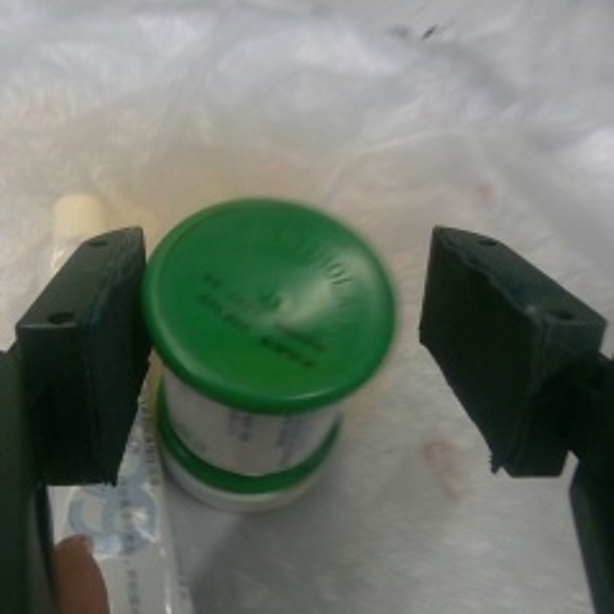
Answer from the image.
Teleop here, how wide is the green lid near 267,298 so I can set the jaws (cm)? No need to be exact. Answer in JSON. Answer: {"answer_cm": 4}
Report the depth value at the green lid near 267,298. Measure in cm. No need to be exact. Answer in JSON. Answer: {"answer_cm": 8}
